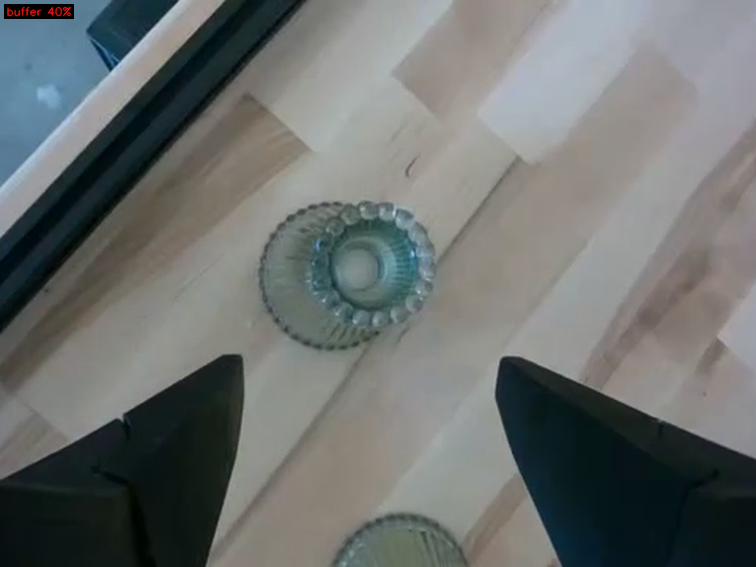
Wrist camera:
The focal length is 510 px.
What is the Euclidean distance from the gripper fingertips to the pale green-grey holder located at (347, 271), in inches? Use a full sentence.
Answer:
The separation between the fingertips and the pale green-grey holder located at (347, 271) measures 2.2 inches.
